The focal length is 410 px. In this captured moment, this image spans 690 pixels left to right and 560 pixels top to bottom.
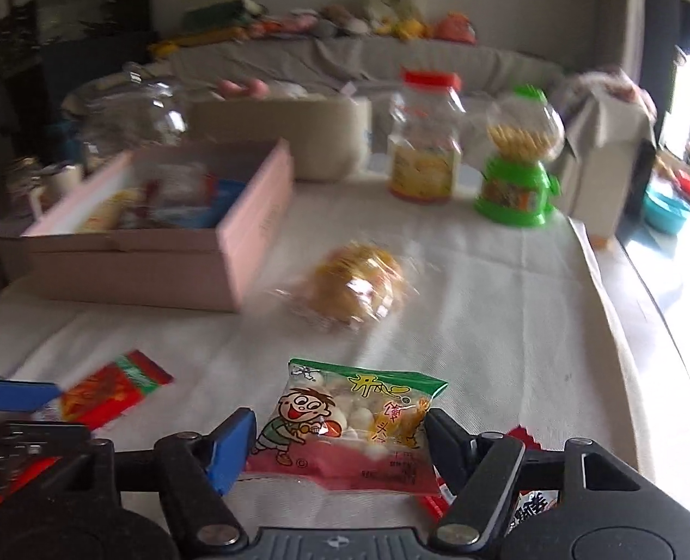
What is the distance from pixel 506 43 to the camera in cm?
175.7

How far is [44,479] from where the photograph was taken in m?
0.058

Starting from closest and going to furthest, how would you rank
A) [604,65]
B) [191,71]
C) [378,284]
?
1. [378,284]
2. [604,65]
3. [191,71]

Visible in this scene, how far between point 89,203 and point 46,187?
1.346 feet

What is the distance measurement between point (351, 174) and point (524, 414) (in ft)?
1.184

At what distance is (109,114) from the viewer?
2.208ft

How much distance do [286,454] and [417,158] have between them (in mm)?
369

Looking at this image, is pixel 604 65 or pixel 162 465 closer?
pixel 162 465

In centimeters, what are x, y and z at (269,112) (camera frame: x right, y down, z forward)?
(-8.6, -19.6, 43.8)

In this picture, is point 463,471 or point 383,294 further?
point 383,294

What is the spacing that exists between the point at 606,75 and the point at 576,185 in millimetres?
534

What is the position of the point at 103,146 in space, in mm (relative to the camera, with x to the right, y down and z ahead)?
(-494, -289, 703)

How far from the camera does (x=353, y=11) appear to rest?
1.865 metres

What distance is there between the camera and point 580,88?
1.250 m

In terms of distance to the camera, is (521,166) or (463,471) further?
(521,166)

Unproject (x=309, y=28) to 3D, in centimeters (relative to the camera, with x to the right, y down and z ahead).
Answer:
(-18.0, -133.4, 183.4)

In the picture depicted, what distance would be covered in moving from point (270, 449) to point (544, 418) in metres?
0.169

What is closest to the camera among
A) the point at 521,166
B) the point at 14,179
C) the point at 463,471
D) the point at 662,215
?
the point at 463,471

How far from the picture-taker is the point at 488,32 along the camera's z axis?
5.770ft

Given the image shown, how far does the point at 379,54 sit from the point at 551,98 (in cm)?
87.0

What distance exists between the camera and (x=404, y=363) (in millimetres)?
248

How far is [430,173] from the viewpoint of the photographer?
1.407 ft

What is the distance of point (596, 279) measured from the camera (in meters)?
0.318
